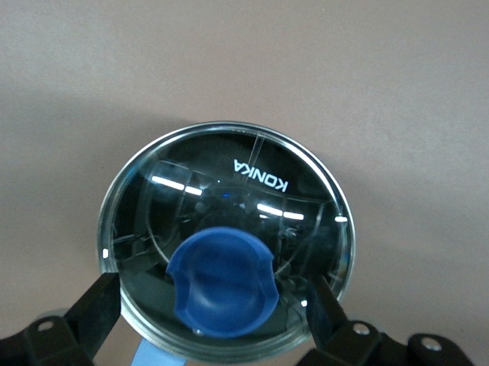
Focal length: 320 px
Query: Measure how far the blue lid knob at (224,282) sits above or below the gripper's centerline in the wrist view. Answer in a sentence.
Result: On the wrist cam picture, the blue lid knob at (224,282) is away from where the fingers aim, vertically, by 0.005 m up.
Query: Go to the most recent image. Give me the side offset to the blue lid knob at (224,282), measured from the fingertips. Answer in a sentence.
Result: The lateral shift required before the jaws line up with the blue lid knob at (224,282) is 0.005 m right.
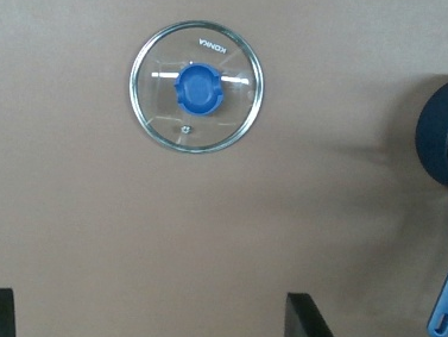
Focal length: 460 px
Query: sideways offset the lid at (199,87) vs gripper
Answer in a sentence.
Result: The off-center distance of the lid at (199,87) from the gripper centerline is 0.033 m right.
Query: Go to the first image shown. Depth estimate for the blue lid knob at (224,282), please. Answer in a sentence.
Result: The camera is separated from the blue lid knob at (224,282) by 0.165 m.
